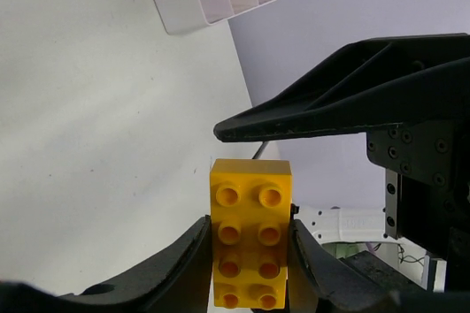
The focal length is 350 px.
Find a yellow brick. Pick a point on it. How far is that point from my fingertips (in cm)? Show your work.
Where the fingertips would meet: at (250, 223), depth ≈ 14.9 cm
Yellow brick: at (250, 233), depth ≈ 13.9 cm
Forward = object depth - fingertip depth = 13.9 - 14.9 = -1.0 cm
Right of the fingertips ≈ 0.0 cm
Down from the fingertips ≈ 0.3 cm
Straight-line distance = sqrt(forward^2 + right^2 + down^2) = sqrt((-1.0)^2 + 0.0^2 + 0.3^2) = 1.0 cm
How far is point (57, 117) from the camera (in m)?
0.345
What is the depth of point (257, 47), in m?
0.735
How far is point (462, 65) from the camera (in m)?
0.098
